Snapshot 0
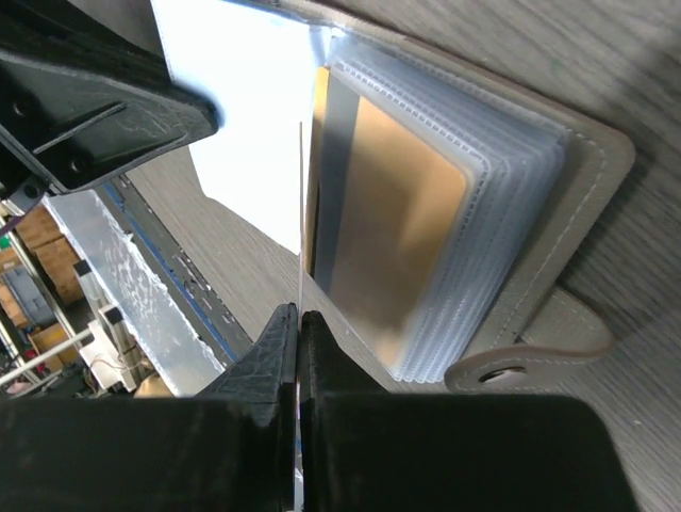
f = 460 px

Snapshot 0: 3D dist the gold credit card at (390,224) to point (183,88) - 10.3 cm
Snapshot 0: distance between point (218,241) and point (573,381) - 20.9 cm
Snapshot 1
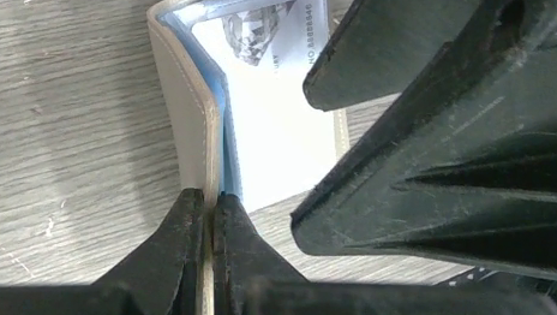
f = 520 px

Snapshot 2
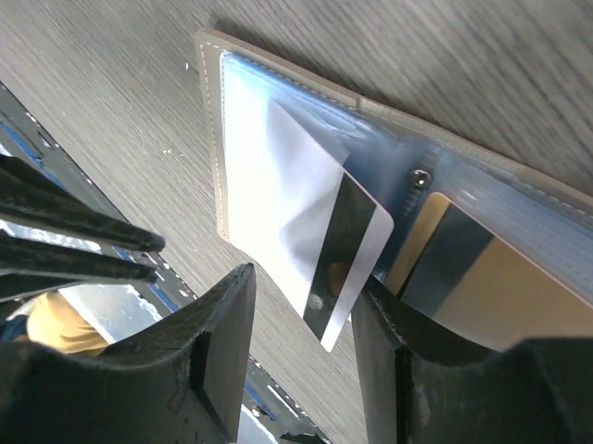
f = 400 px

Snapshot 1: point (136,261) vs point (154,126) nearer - point (136,261)
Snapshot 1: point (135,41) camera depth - 19.0 cm
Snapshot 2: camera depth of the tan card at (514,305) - 9.5 cm
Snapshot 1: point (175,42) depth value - 15.3 cm
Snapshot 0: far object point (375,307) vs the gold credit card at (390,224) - point (375,307)
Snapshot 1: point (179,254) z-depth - 9.3 cm
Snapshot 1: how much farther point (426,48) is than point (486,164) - 5.4 cm
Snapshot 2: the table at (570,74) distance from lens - 7.7 cm
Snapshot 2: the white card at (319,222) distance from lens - 12.7 cm
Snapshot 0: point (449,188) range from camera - 9.9 cm
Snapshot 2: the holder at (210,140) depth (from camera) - 15.1 cm
